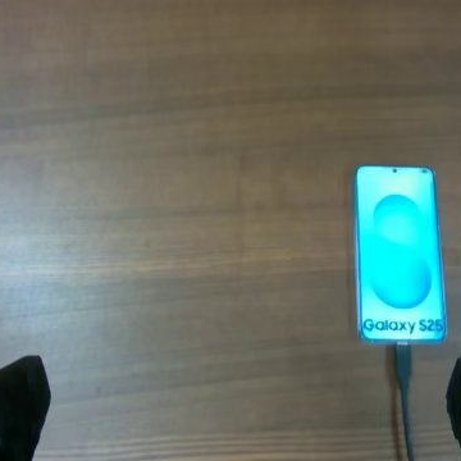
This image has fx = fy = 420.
Prompt: Can you tell how far the phone at x=398, y=264 is from the camera?
Response: 338 mm.

Prompt: Jaw opening for the phone at x=398, y=264?
Response: 70 mm.

Prompt: What is the longest measurement of the phone at x=398, y=264?
Response: 144 mm.

